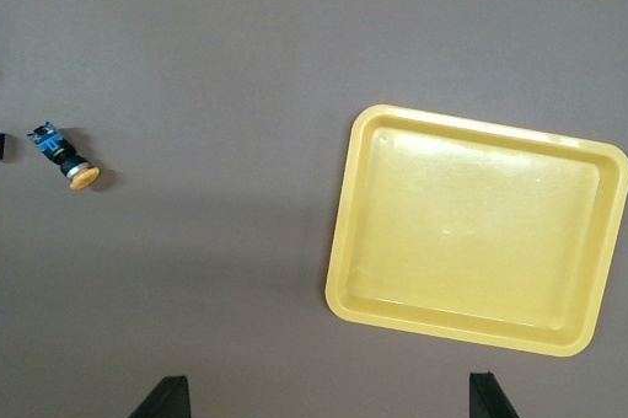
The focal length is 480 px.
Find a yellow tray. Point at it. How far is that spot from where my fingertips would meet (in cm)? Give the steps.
Where the fingertips would meet: pixel (330, 383), depth: about 16.4 cm
Yellow tray: pixel (477, 231), depth: about 59.1 cm
Ahead = object depth - fingertip depth = 59.1 - 16.4 = 42.7 cm
Right of the fingertips: about 15.4 cm
Down from the fingertips: about -3.2 cm
Straight-line distance = sqrt(ahead^2 + right^2 + down^2) = sqrt(42.7^2 + 15.4^2 + (-3.2)^2) = 45.5 cm
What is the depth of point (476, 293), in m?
0.600
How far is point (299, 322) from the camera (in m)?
0.608
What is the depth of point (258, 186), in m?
0.589
